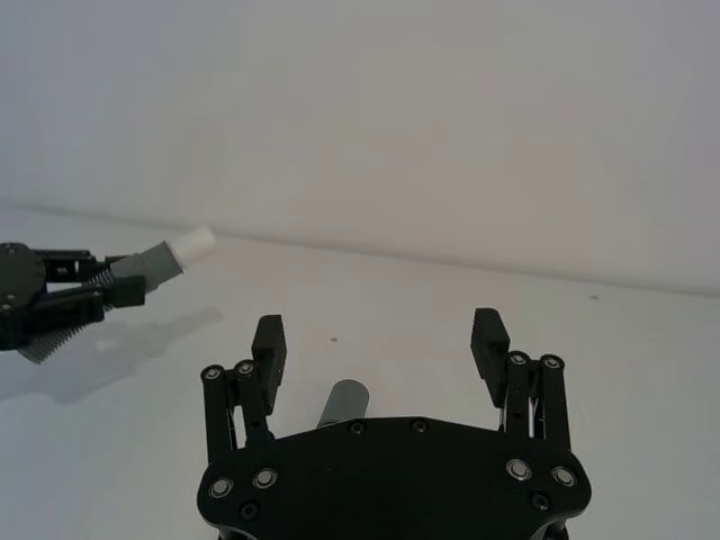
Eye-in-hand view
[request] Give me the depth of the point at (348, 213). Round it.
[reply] Close to 49cm.
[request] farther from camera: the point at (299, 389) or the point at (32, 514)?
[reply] The point at (299, 389) is further away.
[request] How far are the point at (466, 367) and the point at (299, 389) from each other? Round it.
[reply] approx 14cm
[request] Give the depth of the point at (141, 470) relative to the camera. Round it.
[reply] The point at (141, 470) sits about 28cm away.
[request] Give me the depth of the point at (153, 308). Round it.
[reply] I'd estimate 41cm.
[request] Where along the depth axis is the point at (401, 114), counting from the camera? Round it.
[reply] Close to 41cm.
